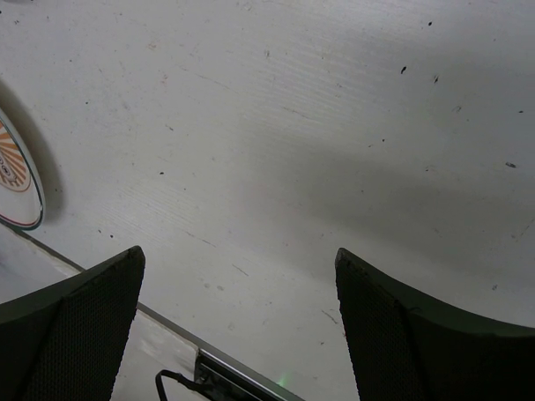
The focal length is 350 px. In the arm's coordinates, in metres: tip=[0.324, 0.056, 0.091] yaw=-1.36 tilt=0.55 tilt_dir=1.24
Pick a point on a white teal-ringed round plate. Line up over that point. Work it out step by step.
White teal-ringed round plate: at (7, 189)
Where the gripper would land: (305, 176)
Offset right in the image ≈ -0.376 m
Offset up in the image ≈ -0.118 m
Image right, in the arm's axes = (cos(yaw), sin(yaw)) = (cos(-1.36), sin(-1.36)) = (0.209, -0.978)
Image up, in the arm's axes = (-sin(yaw), cos(yaw)) = (0.978, 0.209)
Move = offset right × image right + offset up × image up = -0.376 × (0.209, -0.978) + (-0.118) × (0.978, 0.209) = (-0.194, 0.343) m
Goal = tip + move = (0.324, 0.056) + (-0.194, 0.343) = (0.130, 0.399) m
Length of the move = √((-0.194)² + 0.343²) = 0.394 m
Lined up before the move (within 0.02 m)? 0.394 ≥ 0.02, so no
